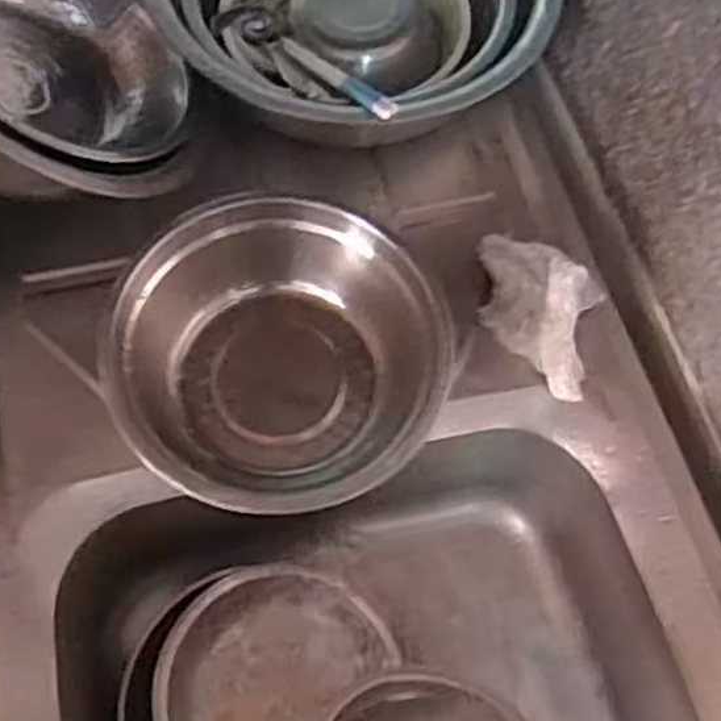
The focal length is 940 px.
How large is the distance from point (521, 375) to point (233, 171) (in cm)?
29.7

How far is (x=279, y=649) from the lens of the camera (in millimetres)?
742

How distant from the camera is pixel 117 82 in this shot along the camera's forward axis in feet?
2.54

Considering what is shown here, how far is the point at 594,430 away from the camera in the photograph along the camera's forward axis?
0.70 m

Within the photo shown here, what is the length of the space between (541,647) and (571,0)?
53.2 cm

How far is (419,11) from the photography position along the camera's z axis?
789 millimetres

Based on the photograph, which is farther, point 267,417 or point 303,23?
point 303,23

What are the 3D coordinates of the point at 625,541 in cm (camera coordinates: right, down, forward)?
(18.9, 12.9, 69.0)

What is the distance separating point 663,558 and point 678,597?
1.07 inches

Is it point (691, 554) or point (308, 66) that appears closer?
point (691, 554)

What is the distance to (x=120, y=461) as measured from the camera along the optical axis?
2.187 ft

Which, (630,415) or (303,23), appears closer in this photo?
(630,415)

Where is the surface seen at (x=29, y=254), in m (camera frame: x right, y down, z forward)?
(-0.272, -0.087, 0.751)

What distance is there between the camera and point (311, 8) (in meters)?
0.79

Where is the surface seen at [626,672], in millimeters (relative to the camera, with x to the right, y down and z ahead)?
(201, 236, 736)

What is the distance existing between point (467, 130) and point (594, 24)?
0.13 meters

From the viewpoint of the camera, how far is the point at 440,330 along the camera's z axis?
0.65 metres

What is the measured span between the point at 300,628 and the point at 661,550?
0.28m

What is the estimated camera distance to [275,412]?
27.41 inches

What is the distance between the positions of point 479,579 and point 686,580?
0.627ft

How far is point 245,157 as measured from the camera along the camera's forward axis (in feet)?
2.59
